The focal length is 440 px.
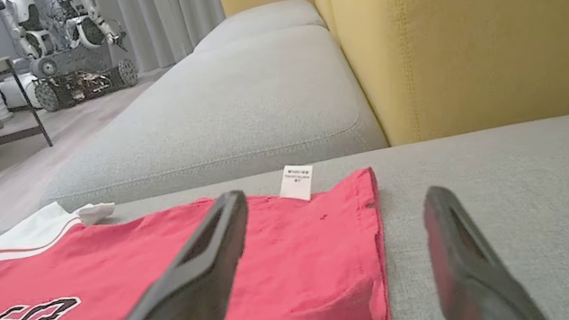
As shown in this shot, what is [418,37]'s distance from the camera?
54.0 cm

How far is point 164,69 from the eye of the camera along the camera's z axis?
3795 millimetres

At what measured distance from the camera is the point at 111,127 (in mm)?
889

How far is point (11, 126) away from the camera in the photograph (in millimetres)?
3104

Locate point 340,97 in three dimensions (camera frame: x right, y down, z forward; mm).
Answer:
(98, -108, 767)

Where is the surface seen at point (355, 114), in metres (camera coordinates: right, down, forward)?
(0.114, -0.072, 0.701)

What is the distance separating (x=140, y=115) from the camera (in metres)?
0.90

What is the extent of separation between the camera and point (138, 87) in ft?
10.82

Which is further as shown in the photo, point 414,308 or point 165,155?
point 165,155

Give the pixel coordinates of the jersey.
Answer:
[257, 312]

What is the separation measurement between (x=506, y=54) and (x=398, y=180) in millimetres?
278

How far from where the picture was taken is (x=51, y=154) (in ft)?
7.25

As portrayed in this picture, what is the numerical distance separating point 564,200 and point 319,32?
1.21m

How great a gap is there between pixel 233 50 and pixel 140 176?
2.420 feet

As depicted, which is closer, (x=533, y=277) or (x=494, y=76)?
(x=533, y=277)

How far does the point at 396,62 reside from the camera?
0.58 meters

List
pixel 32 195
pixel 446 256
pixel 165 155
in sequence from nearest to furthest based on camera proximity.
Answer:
1. pixel 446 256
2. pixel 165 155
3. pixel 32 195

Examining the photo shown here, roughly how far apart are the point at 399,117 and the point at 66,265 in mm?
447
